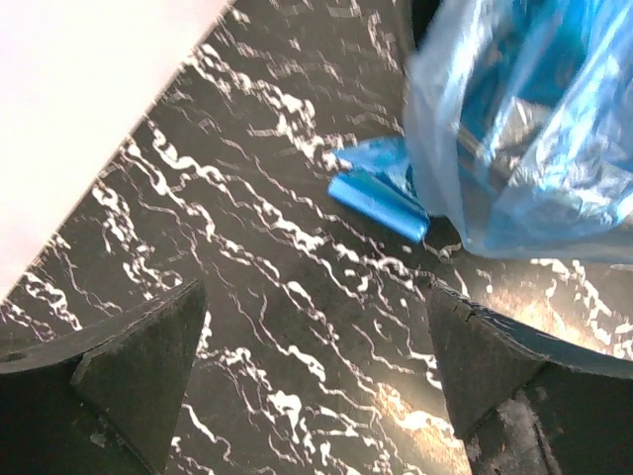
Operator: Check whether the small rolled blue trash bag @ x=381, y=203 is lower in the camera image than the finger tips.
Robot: No
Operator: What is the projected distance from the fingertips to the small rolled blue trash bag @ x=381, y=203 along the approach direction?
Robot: Approx. 22.0 centimetres
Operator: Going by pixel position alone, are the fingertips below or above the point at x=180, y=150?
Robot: Below
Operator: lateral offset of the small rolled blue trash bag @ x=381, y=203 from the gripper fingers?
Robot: Right by 6.9 centimetres
